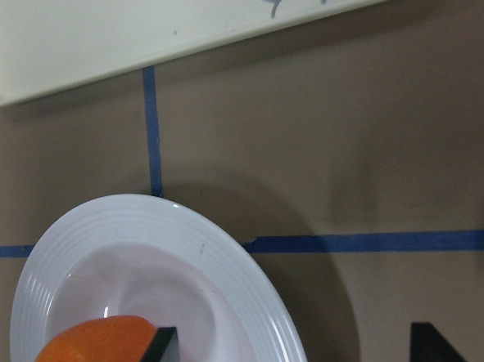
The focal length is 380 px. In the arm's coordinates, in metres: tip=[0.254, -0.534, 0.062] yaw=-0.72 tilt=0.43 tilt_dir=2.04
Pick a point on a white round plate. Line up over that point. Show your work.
White round plate: pixel (141, 255)
Spot straight below the gripper: (325, 302)
Offset right in the picture ≈ -0.110 m
Offset up in the picture ≈ 0.026 m
Picture right, in the arm's axes = (cos(yaw), sin(yaw)) = (cos(-0.72), sin(-0.72)) = (0.752, -0.659)
Picture up, in the arm's axes = (-sin(yaw), cos(yaw)) = (0.659, 0.752)
Move = offset right × picture right + offset up × picture up = -0.110 × (0.752, -0.659) + 0.026 × (0.659, 0.752) = (-0.066, 0.092) m
New position = tip + move = (0.254, -0.534) + (-0.066, 0.092) = (0.188, -0.442) m
Distance to move = √((-0.066)² + 0.092²) = 0.113 m
Lined up before moving (within 0.02 m)? 0.113 ≥ 0.02, so no
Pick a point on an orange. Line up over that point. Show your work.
Orange: pixel (99, 349)
Spot straight below the gripper: (325, 302)
Offset right in the picture ≈ -0.111 m
Offset up in the picture ≈ -0.022 m
Picture right, in the arm's axes = (cos(yaw), sin(yaw)) = (cos(-0.72), sin(-0.72)) = (0.752, -0.659)
Picture up, in the arm's axes = (-sin(yaw), cos(yaw)) = (0.659, 0.752)
Move = offset right × picture right + offset up × picture up = -0.111 × (0.752, -0.659) + (-0.022) × (0.659, 0.752) = (-0.098, 0.057) m
New position = tip + move = (0.254, -0.534) + (-0.098, 0.057) = (0.156, -0.477) m
Distance to move = √((-0.098)² + 0.057²) = 0.113 m
Lined up before moving (within 0.02 m)? 0.113 ≥ 0.02, so no
